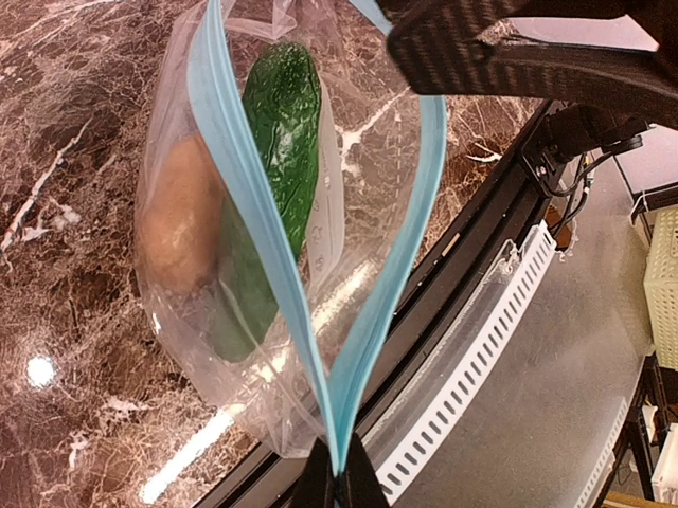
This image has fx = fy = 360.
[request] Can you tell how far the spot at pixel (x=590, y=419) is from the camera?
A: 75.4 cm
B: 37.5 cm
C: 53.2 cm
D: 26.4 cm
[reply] B
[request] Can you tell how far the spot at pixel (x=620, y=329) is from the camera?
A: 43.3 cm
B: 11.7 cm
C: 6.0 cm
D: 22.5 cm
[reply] A
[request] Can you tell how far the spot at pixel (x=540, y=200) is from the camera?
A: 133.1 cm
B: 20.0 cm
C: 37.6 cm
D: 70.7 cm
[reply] C
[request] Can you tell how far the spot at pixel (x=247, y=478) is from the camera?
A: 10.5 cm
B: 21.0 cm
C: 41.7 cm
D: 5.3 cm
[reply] B
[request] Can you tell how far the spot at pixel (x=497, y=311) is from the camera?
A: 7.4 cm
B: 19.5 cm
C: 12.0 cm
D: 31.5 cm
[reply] D
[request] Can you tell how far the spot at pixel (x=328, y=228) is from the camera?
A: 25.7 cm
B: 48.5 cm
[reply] A
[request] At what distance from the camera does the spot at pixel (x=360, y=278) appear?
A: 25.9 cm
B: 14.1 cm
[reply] A
